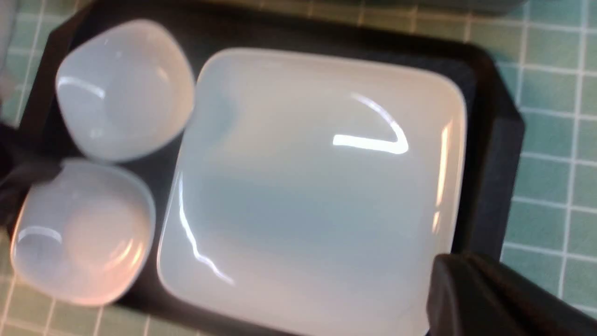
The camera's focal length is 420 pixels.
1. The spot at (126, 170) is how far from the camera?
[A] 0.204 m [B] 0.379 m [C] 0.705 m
B
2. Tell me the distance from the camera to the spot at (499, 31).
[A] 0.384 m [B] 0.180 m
A
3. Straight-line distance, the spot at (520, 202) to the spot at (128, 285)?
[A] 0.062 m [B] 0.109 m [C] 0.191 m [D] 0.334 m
D
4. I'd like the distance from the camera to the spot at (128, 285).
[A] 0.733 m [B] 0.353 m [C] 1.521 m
B
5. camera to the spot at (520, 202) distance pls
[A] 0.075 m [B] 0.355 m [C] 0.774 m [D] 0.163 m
B
